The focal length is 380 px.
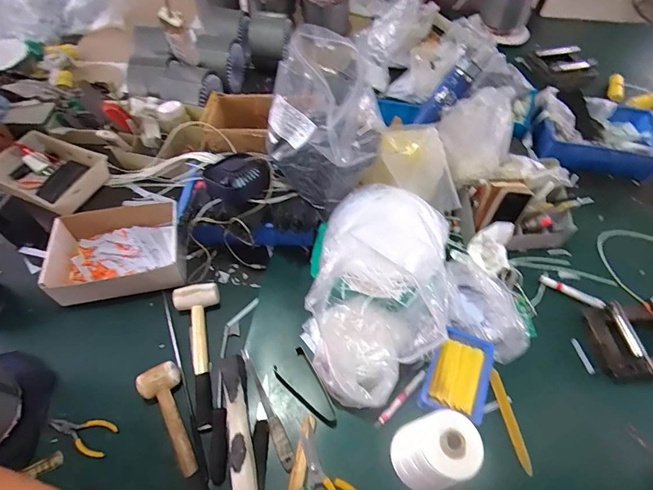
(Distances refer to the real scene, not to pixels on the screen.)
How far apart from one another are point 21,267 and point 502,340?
100.5cm

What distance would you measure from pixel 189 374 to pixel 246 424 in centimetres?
14.3

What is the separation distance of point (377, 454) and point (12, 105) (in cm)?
121.8

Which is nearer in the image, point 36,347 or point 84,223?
point 36,347

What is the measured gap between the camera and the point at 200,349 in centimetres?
70.4

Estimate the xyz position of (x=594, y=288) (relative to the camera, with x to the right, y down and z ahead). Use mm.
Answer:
(572, 93, 811)

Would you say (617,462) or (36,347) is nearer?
(617,462)

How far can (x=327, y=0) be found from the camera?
1172 mm

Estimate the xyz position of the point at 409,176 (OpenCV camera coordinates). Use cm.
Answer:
(17.8, -14.7, 80.6)

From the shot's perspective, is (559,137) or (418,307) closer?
(418,307)

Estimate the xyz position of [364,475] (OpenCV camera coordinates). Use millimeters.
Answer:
(62, 372, 615)

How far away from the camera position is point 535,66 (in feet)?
4.130

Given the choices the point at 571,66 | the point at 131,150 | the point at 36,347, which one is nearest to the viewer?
the point at 36,347

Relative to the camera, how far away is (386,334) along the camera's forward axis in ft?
2.103

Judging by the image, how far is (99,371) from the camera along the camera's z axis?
2.289 feet

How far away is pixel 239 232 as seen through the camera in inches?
29.55

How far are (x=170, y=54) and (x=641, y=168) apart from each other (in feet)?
4.284

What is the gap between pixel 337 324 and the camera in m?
0.666

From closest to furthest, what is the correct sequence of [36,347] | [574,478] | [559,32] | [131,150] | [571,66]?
[574,478], [36,347], [131,150], [571,66], [559,32]

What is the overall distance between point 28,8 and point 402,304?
1.614 m

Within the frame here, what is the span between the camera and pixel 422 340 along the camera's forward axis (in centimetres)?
58.9

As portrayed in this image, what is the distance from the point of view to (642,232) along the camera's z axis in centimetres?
93.3

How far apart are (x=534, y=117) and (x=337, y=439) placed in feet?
3.193
